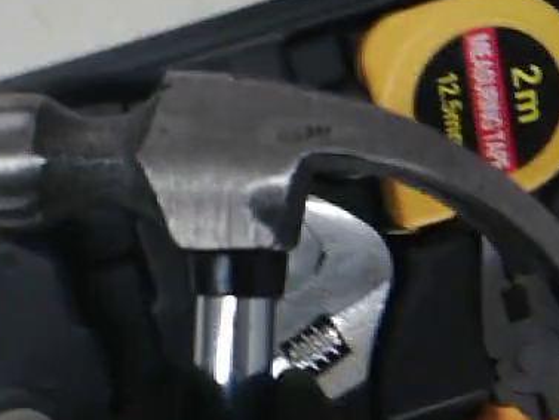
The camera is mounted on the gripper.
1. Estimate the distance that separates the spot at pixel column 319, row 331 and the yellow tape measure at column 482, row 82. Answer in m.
0.078 m
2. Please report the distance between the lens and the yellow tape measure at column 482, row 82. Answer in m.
0.198 m
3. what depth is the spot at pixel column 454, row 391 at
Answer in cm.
20.6 cm
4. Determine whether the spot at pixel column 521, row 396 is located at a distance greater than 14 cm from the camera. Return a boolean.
True
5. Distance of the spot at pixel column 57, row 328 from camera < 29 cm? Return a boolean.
True
